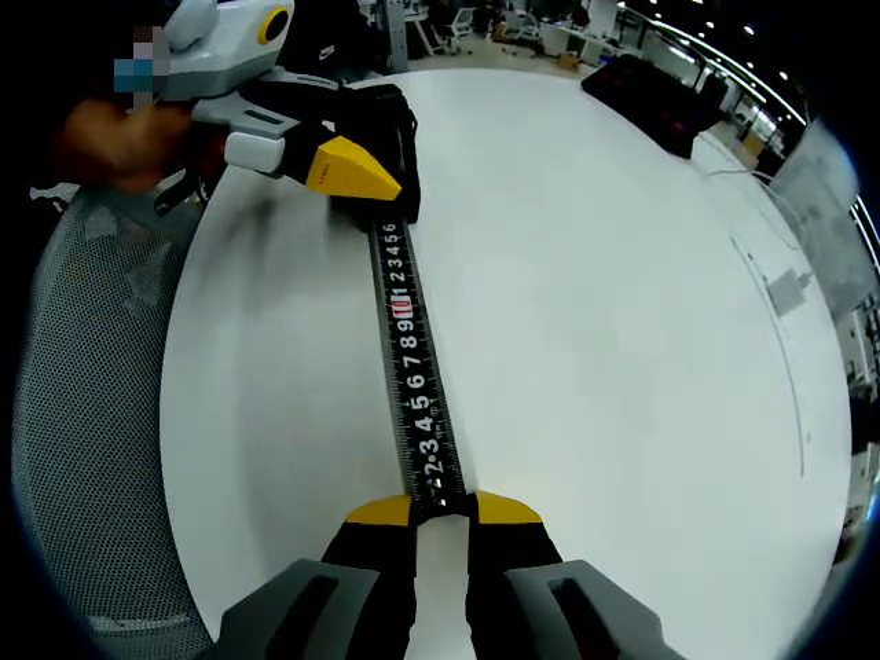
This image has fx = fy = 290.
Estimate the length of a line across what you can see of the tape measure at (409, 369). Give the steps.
Real size ≈ 2.3 cm
Opposite edges: (387, 375), (436, 364)
Apparent size = √((436 - 387)² + (375 - 364)²) = 50 px
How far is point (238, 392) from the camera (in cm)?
14.8
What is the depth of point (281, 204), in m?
0.20
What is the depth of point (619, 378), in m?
0.14
